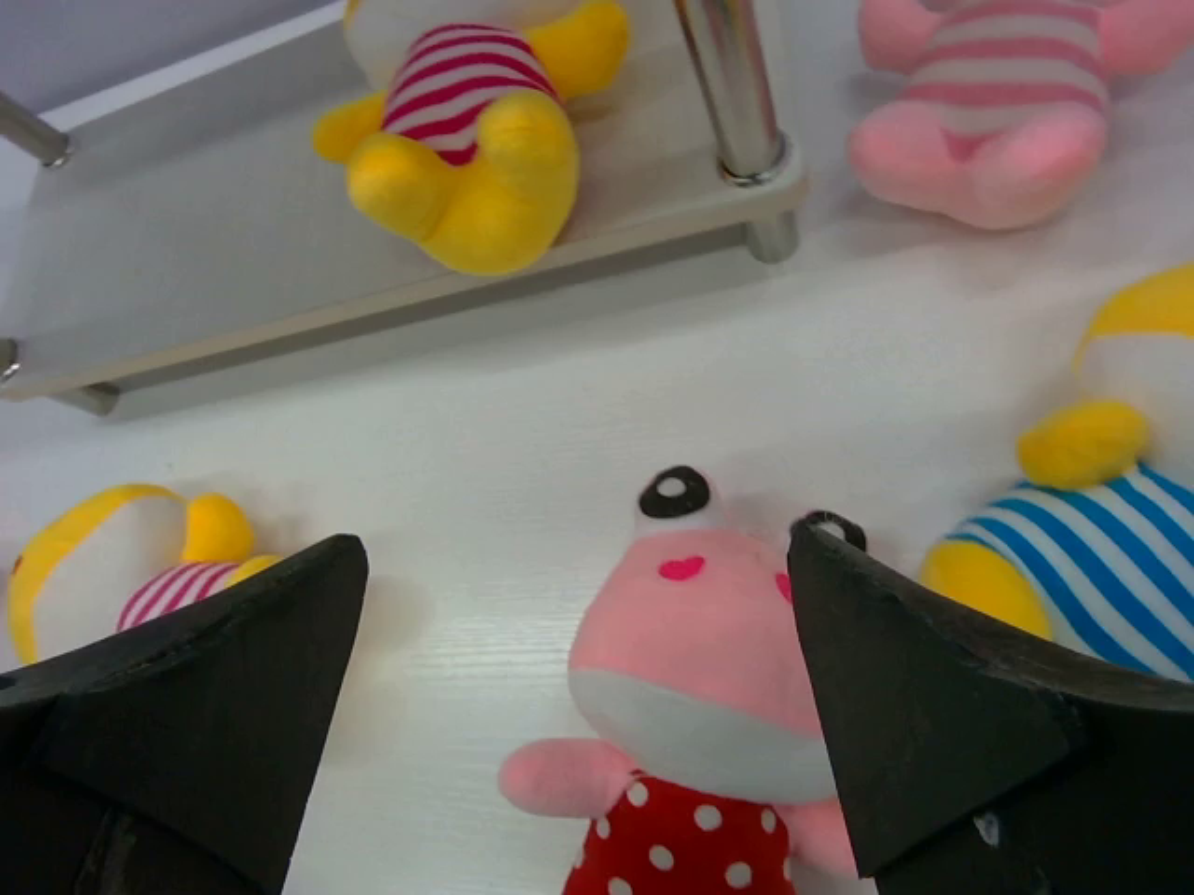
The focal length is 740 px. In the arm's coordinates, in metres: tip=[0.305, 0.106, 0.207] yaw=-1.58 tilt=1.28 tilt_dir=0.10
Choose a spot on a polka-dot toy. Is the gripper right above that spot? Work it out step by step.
Polka-dot toy: at (668, 839)
Going straight down, the gripper lands at: (695, 619)
Gap right in the picture ≈ -0.018 m
Gap up in the picture ≈ -0.065 m
Picture right, in the arm's axes = (cos(yaw), sin(yaw)) = (cos(-1.58), sin(-1.58)) = (-0.009, -1.000)
Picture up, in the arm's axes = (-sin(yaw), cos(yaw)) = (1.000, -0.009)
Move = gap right × picture right + gap up × picture up = -0.018 × (-0.009, -1.000) + (-0.065) × (1.000, -0.009) = (-0.065, 0.019) m
Target = tip + move = (0.305, 0.106) + (-0.065, 0.019) = (0.240, 0.125) m
Length of the move = √((-0.065)² + 0.019²) = 0.068 m
Lined up (within 0.02 m)? 0.068 ≥ 0.02, so no
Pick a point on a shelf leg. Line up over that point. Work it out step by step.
Shelf leg: at (722, 41)
Going straight down, the gripper lands at: (695, 619)
Gap right in the picture ≈ 0.035 m
Gap up in the picture ≈ 0.173 m
Picture right, in the arm's axes = (cos(yaw), sin(yaw)) = (cos(-1.58), sin(-1.58)) = (-0.009, -1.000)
Picture up, in the arm's axes = (-sin(yaw), cos(yaw)) = (1.000, -0.009)
Move = gap right × picture right + gap up × picture up = 0.035 × (-0.009, -1.000) + 0.173 × (1.000, -0.009) = (0.173, -0.037) m
Target = tip + move = (0.305, 0.106) + (0.173, -0.037) = (0.478, 0.069) m
Length of the move = √(0.173² + (-0.037)²) = 0.177 m
Lined up to begin with (within 0.02 m)? 0.177 ≥ 0.02, so no
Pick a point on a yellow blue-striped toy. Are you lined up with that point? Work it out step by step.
Yellow blue-striped toy: at (1079, 558)
Going straight down, the gripper lands at: (695, 619)
Gap right in the picture ≈ 0.111 m
Gap up in the picture ≈ 0.011 m
Picture right, in the arm's axes = (cos(yaw), sin(yaw)) = (cos(-1.58), sin(-1.58)) = (-0.009, -1.000)
Picture up, in the arm's axes = (-sin(yaw), cos(yaw)) = (1.000, -0.009)
Move = gap right × picture right + gap up × picture up = 0.111 × (-0.009, -1.000) + 0.011 × (1.000, -0.009) = (0.010, -0.111) m
Target = tip + move = (0.305, 0.106) + (0.010, -0.111) = (0.315, -0.005) m
Length of the move = √(0.010² + (-0.111)²) = 0.111 m
Lined up (within 0.02 m)? 0.111 ≥ 0.02, so no
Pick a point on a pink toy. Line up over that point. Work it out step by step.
Pink toy: at (993, 138)
Going straight down, the gripper lands at: (695, 619)
Gap right in the picture ≈ 0.120 m
Gap up in the picture ≈ 0.170 m
Picture right, in the arm's axes = (cos(yaw), sin(yaw)) = (cos(-1.58), sin(-1.58)) = (-0.009, -1.000)
Picture up, in the arm's axes = (-sin(yaw), cos(yaw)) = (1.000, -0.009)
Move = gap right × picture right + gap up × picture up = 0.120 × (-0.009, -1.000) + 0.170 × (1.000, -0.009) = (0.169, -0.122) m
Target = tip + move = (0.305, 0.106) + (0.169, -0.122) = (0.474, -0.016) m
Length of the move = √(0.169² + (-0.122)²) = 0.208 m
Lined up to begin with (within 0.02 m)? 0.208 ≥ 0.02, so no
